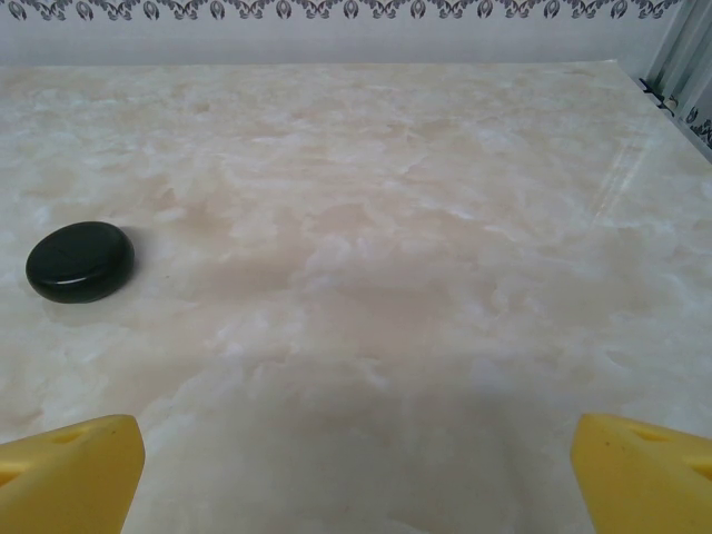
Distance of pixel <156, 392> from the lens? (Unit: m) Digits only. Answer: 0.188
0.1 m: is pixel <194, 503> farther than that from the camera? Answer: Yep.
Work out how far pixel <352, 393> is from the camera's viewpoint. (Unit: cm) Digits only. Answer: 18.7
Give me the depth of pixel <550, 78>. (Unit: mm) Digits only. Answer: 387
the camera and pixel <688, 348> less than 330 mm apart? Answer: Yep.
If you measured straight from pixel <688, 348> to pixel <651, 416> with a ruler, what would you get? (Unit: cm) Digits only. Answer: 4.6
